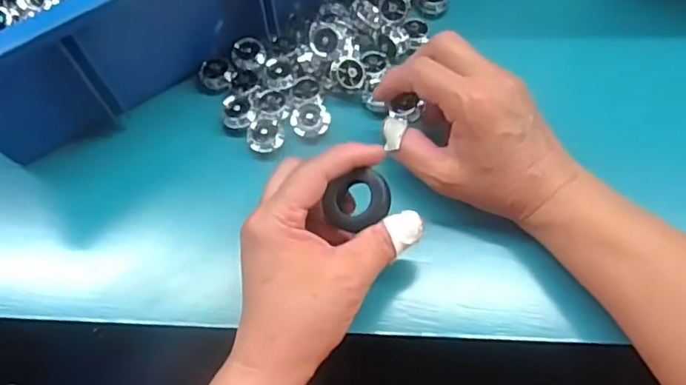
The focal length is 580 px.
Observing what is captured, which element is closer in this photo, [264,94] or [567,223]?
[567,223]

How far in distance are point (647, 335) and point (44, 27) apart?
36.5cm

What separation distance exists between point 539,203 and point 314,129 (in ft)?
0.516

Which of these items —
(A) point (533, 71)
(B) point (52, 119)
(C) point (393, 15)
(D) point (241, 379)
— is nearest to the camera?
(D) point (241, 379)

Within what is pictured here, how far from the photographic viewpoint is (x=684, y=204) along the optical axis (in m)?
0.556

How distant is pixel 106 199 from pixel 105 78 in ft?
0.401

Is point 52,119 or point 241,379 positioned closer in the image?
point 241,379

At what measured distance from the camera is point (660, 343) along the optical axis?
0.300 metres

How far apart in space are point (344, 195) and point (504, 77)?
114 mm

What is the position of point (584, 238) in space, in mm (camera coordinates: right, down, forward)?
(134, 26, 322)

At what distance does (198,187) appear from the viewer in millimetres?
469

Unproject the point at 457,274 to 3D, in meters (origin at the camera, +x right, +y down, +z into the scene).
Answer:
(0.074, 0.053, 0.377)

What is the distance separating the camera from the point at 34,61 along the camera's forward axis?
0.335m

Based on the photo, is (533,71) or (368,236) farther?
(533,71)

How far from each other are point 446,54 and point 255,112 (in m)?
0.141

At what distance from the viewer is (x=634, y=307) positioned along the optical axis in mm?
308

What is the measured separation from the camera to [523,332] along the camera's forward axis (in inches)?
13.44

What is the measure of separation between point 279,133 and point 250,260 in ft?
0.388

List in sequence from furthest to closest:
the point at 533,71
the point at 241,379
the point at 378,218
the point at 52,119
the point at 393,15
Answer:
the point at 533,71 → the point at 393,15 → the point at 52,119 → the point at 378,218 → the point at 241,379

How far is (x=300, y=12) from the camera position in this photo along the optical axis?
0.460 meters

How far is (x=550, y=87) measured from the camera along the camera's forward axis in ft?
1.954

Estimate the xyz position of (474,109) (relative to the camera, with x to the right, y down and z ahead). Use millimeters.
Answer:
(74, -46, 327)

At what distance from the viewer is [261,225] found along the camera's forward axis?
1.006ft
